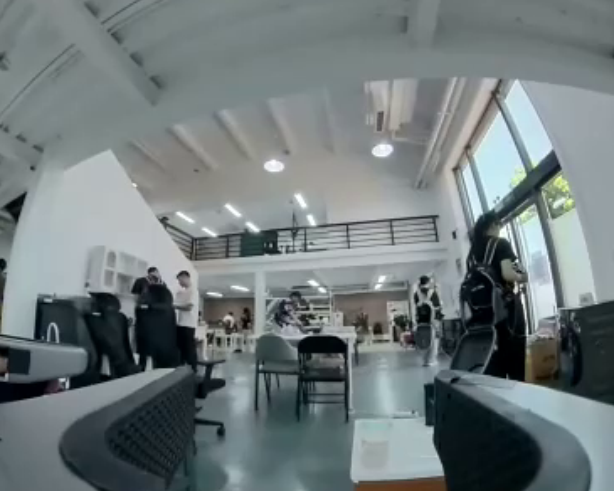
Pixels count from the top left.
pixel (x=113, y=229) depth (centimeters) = 334
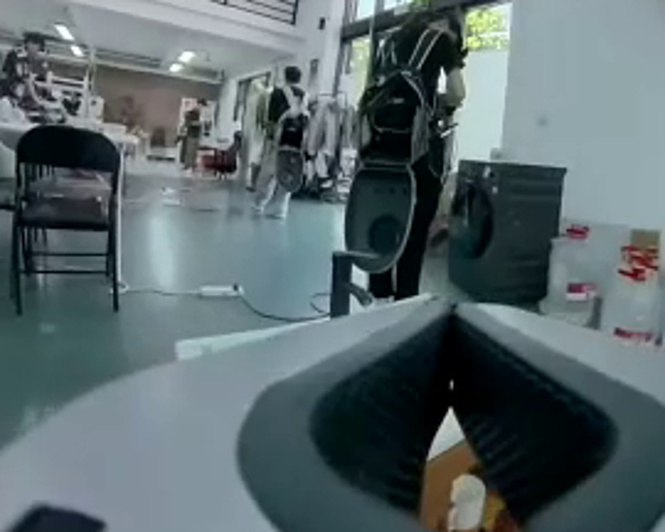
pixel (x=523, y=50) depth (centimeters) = 233
